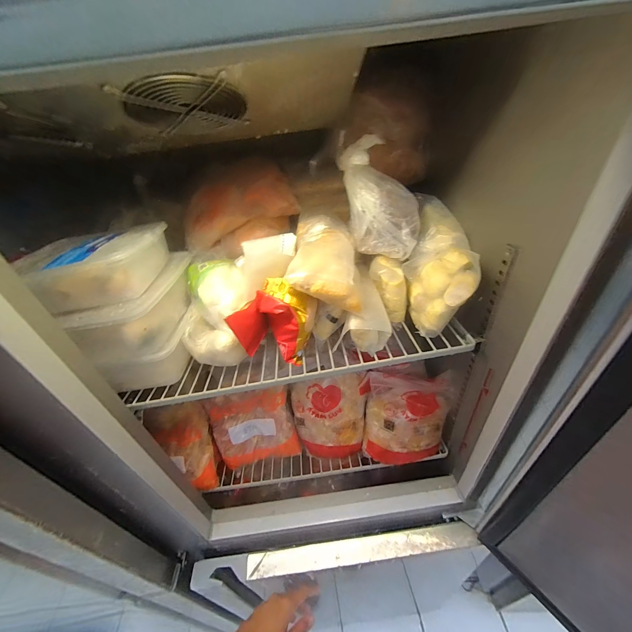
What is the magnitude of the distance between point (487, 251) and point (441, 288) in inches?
2.85

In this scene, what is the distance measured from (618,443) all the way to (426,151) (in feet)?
1.964

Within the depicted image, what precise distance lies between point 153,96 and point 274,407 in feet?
1.588

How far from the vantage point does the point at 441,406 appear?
20.07 inches

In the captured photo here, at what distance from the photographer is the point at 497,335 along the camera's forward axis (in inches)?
14.17

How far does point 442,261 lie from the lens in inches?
14.24

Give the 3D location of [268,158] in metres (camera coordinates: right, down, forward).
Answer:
(-0.095, -0.315, 0.546)

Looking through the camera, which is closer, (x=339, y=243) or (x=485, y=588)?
(x=339, y=243)

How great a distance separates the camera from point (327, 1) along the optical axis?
14.3 cm

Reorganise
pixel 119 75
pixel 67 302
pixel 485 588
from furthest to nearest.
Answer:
1. pixel 485 588
2. pixel 67 302
3. pixel 119 75

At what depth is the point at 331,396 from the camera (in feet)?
1.726

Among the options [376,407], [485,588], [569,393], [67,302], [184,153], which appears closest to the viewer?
[569,393]

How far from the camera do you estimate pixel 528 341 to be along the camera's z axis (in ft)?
1.020

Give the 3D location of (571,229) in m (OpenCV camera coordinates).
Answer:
(0.228, -0.078, 0.244)

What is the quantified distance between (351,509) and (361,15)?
2.215ft

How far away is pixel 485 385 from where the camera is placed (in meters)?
0.402

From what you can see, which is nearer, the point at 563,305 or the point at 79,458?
the point at 563,305

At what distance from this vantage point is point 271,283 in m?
0.378

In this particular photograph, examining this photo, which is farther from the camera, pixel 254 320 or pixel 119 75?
pixel 254 320

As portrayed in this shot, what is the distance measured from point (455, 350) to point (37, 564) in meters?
1.874

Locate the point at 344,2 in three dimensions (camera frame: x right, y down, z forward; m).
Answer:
(0.015, -0.167, 0.146)

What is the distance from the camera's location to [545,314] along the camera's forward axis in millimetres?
285

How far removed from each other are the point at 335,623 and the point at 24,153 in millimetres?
1559
